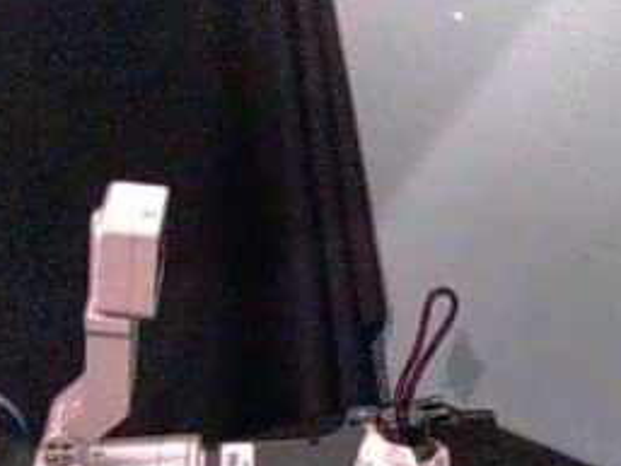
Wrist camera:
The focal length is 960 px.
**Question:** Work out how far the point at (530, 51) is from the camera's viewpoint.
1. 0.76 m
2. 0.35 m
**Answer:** 1

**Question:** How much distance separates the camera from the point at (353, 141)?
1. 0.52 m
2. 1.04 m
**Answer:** 2

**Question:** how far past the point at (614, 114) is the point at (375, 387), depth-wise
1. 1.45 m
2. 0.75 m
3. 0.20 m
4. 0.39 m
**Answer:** 4

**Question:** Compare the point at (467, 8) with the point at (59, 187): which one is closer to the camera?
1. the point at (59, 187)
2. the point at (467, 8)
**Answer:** 2

